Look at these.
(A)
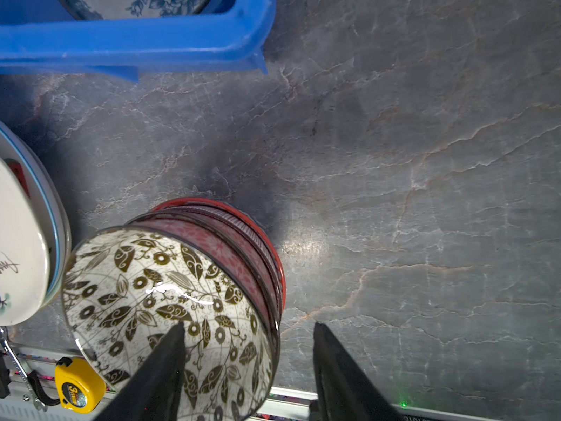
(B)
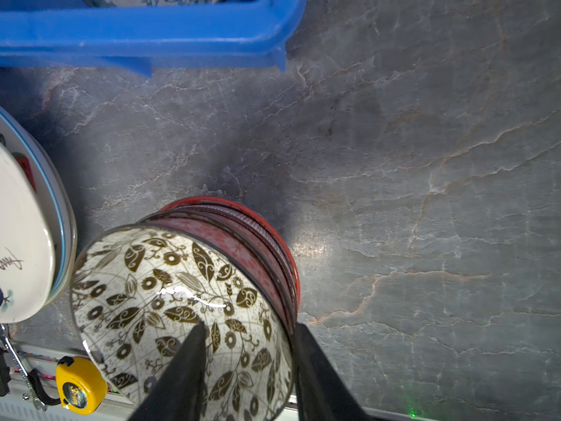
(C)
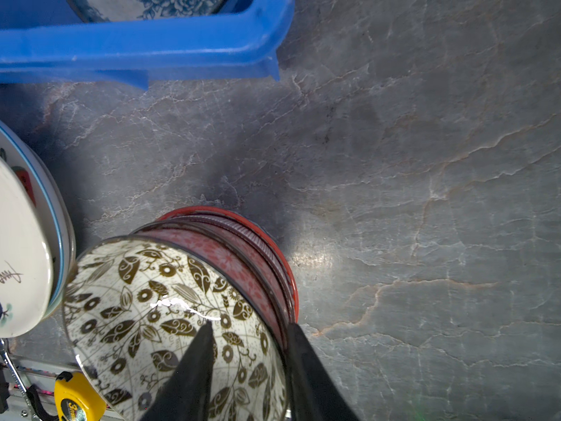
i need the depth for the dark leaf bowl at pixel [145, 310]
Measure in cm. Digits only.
15.2
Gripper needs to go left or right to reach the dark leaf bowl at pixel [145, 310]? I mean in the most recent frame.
left
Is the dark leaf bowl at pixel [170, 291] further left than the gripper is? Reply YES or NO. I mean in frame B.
YES
